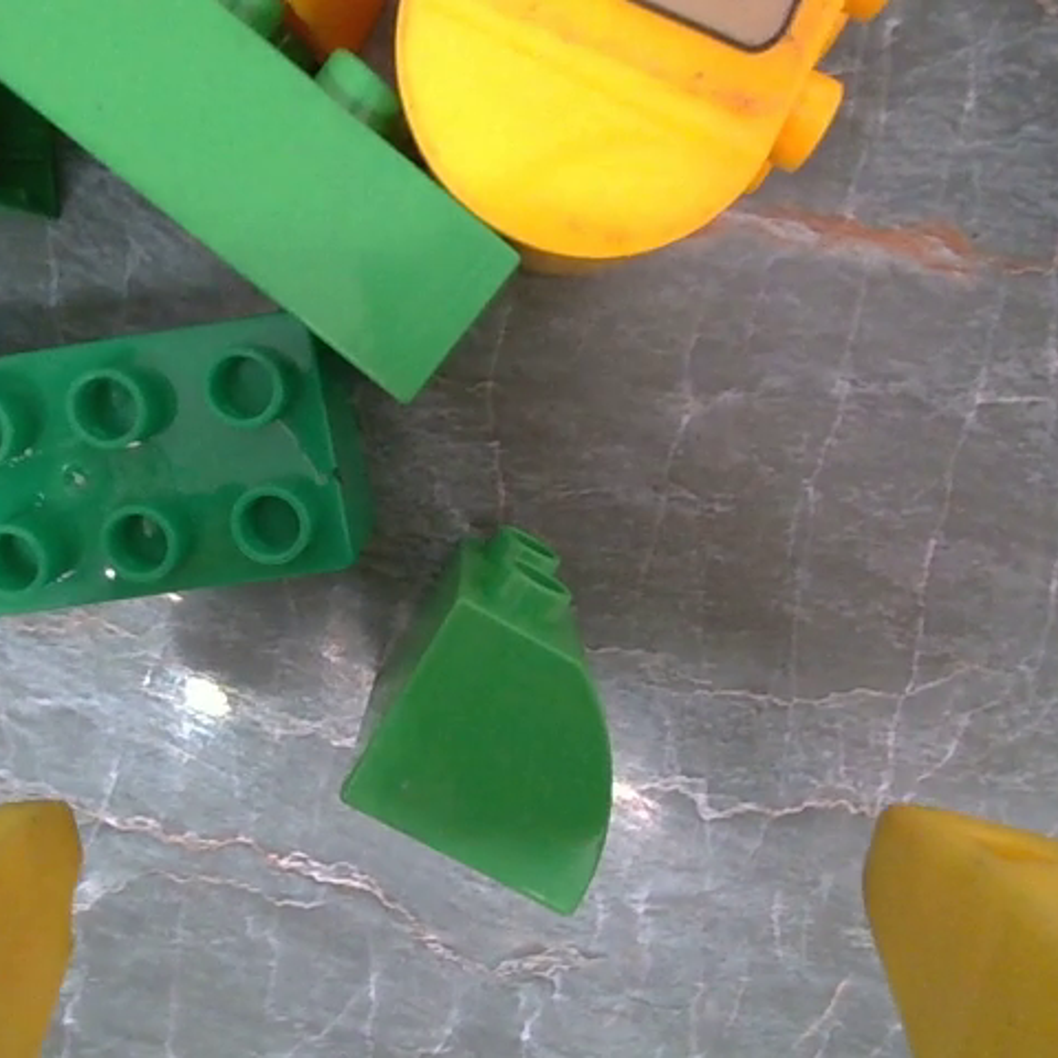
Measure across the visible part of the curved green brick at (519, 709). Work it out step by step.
True size: about 3.2 cm
Opposite edges: (446, 853), (572, 606)
Apparent size = sqrt((572 - 446)^2 + (853 - 606)^2) = 277 px
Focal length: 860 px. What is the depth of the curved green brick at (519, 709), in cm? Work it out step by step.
Depth = focal length * true size / apparent size = 860 * 3.2 / 277 = 9.9 cm
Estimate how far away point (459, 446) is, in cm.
12.1
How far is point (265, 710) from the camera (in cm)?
13.1
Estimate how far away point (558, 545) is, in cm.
12.4
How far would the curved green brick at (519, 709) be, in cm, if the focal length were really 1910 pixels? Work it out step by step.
Depth = focal length * true size / apparent size = 1910 * 3.2 / 277 = 22.1 cm
